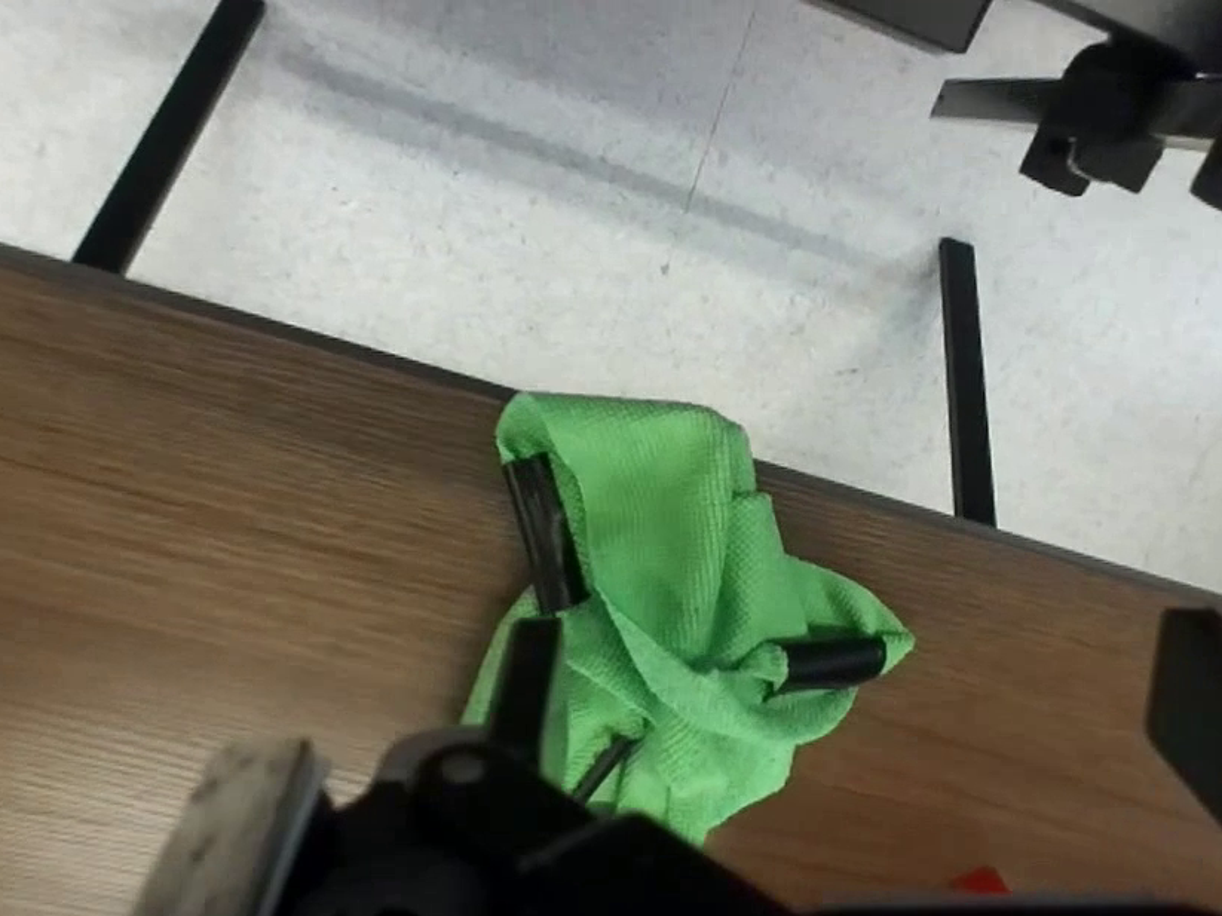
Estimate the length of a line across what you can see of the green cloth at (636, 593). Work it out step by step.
Physical span ≈ 15.3 cm
Edge pixels: (499, 426), (786, 776)
Apparent span = √((786 − 499)² + (776 − 426)²) = 453 px
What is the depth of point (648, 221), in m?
1.048
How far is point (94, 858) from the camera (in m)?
0.386
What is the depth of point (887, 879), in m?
0.426
